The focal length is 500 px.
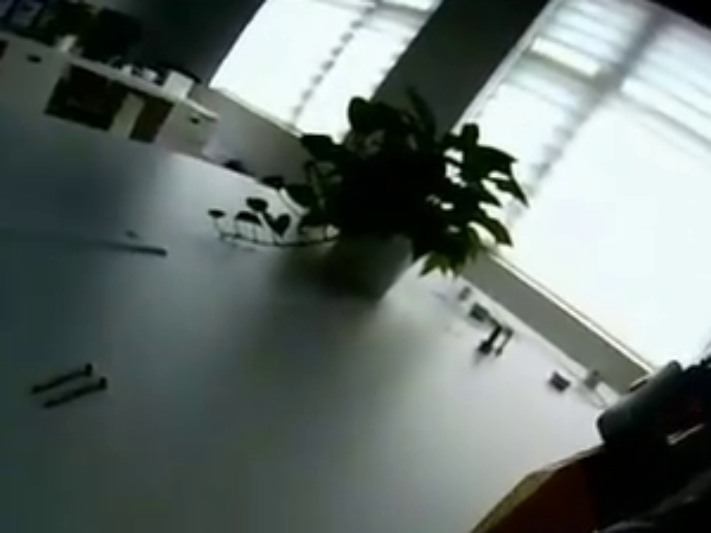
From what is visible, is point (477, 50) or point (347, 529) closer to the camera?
point (347, 529)

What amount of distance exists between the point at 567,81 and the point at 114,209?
246.1cm

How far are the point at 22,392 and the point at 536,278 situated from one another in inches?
92.72

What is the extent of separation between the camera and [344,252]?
2.867ft

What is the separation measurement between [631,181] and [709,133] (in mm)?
501

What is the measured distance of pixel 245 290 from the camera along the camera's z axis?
59.5 cm

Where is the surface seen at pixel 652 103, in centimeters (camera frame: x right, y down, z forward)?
(143.7, -91.1, 213.5)

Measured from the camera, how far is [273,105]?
3566 mm

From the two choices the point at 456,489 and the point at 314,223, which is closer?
the point at 456,489

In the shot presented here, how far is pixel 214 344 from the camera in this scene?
0.430 meters

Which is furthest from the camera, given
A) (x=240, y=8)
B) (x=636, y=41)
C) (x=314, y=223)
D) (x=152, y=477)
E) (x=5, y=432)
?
(x=240, y=8)

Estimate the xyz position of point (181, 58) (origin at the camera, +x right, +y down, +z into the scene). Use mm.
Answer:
(-1694, -2053, 4340)

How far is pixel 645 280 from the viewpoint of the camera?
6.731ft

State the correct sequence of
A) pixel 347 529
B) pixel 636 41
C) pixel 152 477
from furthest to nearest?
pixel 636 41 → pixel 347 529 → pixel 152 477

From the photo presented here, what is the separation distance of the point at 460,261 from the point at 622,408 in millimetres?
754

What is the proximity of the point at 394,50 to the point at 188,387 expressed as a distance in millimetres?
3133

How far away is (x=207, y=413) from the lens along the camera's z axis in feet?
1.086

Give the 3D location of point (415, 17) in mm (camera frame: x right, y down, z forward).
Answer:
(333, -1678, 3040)

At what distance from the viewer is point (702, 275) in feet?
6.262

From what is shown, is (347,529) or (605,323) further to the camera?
(605,323)

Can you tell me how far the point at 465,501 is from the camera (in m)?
0.398

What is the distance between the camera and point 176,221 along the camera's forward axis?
2.279 ft

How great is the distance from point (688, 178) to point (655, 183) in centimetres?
17.2
